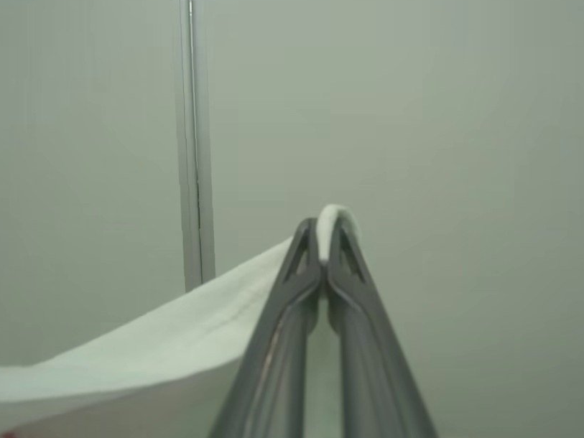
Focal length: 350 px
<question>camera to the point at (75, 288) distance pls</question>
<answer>Maybe 84.8 cm.</answer>
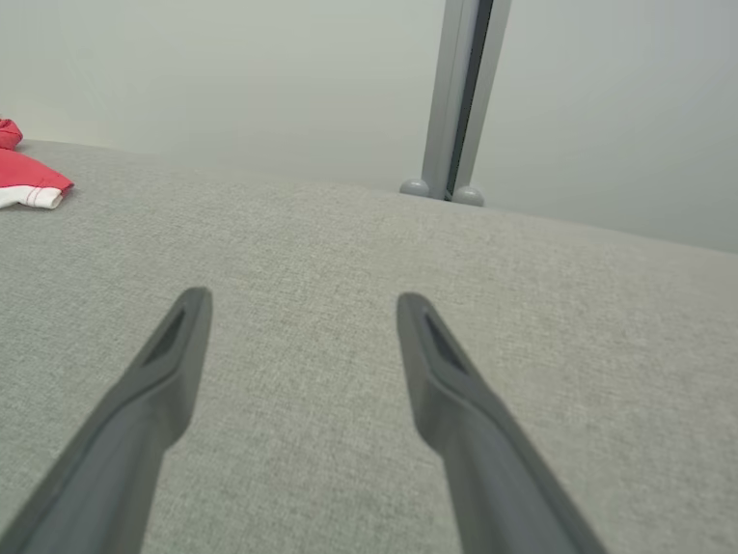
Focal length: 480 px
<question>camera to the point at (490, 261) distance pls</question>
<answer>Maybe 28.4 cm.</answer>
